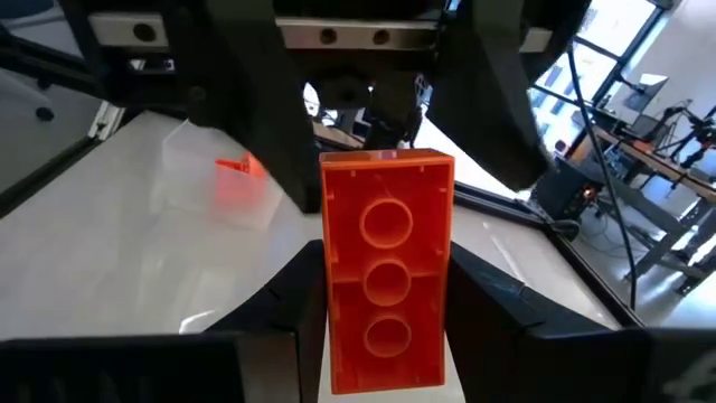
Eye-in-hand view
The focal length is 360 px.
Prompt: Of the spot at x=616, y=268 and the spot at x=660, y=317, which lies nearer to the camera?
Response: The spot at x=660, y=317, I think.

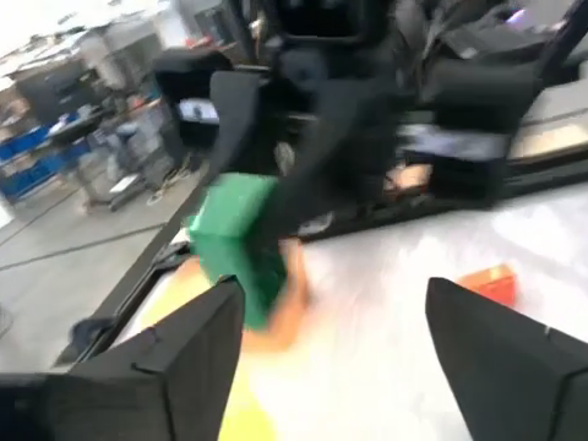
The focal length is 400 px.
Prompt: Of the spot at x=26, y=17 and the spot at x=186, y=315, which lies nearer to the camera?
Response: The spot at x=186, y=315, I think.

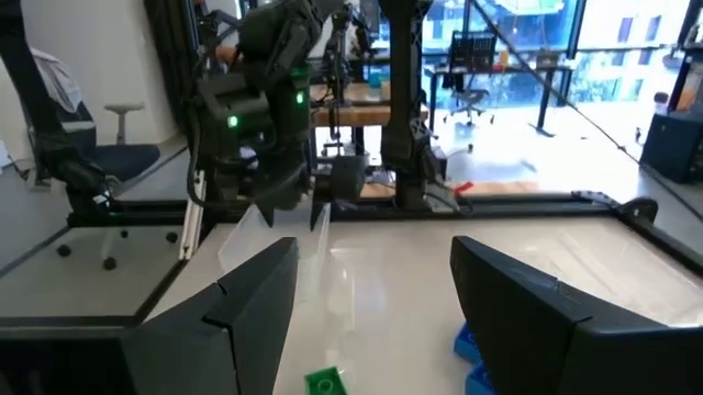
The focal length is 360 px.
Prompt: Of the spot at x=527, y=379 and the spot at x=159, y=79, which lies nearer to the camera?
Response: The spot at x=527, y=379, I think.

